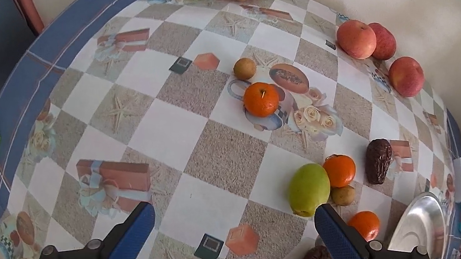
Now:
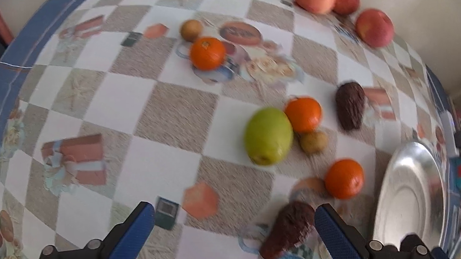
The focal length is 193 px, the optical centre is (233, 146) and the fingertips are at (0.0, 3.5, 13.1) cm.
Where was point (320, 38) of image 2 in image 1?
[359, 88]
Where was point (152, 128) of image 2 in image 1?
[203, 168]
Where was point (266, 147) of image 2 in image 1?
[309, 204]
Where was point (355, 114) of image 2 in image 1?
[381, 171]
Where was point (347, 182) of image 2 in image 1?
[365, 233]
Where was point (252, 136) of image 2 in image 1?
[299, 193]
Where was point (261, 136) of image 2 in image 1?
[306, 193]
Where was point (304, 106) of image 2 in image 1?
[343, 164]
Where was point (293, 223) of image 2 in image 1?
out of view
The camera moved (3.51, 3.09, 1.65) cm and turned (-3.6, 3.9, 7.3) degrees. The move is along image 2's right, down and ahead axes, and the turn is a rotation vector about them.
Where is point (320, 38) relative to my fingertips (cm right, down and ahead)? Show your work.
Same point in image 1: (359, 88)
Lens distortion: too large to triangulate
Depth: about 22.6 cm
Right of the camera: about 12.6 cm
Down from the camera: about -15.6 cm
From the fingertips = (right, down, depth) - fingertips = (12.6, -15.6, 22.6) - (0.0, 3.5, 13.1) = (12.6, -19.1, 9.5) cm
If I closed now, would that point be between the fingertips? no
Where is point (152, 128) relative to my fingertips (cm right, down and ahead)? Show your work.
Same point in image 1: (203, 168)
Lens distortion: too large to triangulate
Depth: about 16.7 cm
Right of the camera: about -7.4 cm
Down from the camera: about -1.7 cm
From the fingertips = (right, down, depth) - fingertips = (-7.4, -1.7, 16.7) - (0.0, 3.5, 13.1) = (-7.4, -5.2, 3.6) cm
If I closed now, would that point be between the fingertips? no
